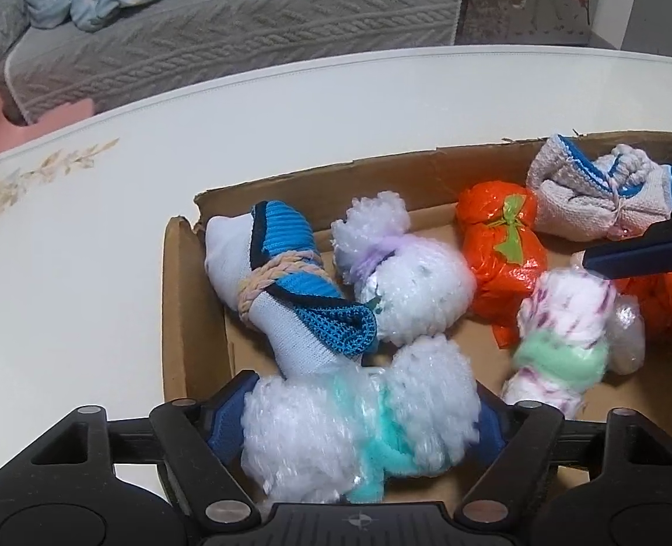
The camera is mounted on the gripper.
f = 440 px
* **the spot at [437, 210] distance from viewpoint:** 0.212 metres.
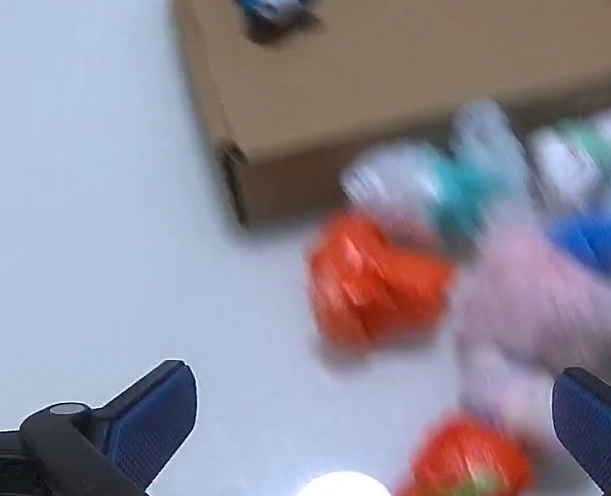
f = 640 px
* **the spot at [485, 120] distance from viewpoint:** 0.250 metres.
